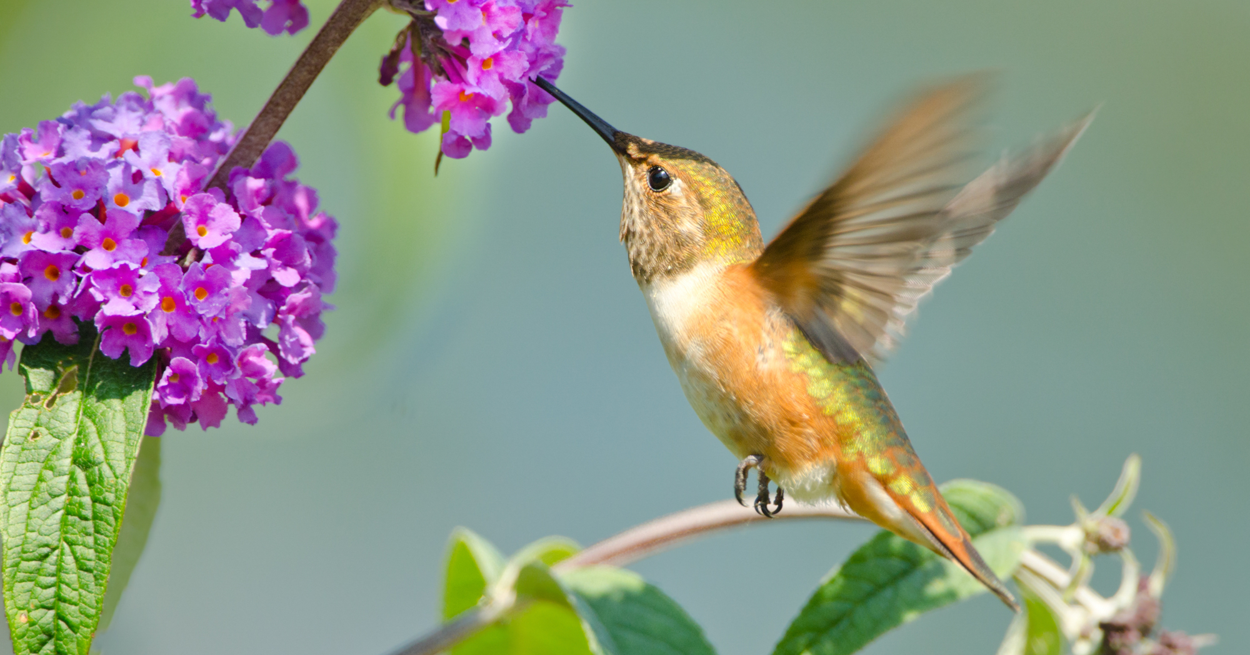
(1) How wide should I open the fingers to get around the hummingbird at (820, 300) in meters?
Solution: 0.051 metres
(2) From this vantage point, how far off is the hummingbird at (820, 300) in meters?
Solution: 0.165 metres
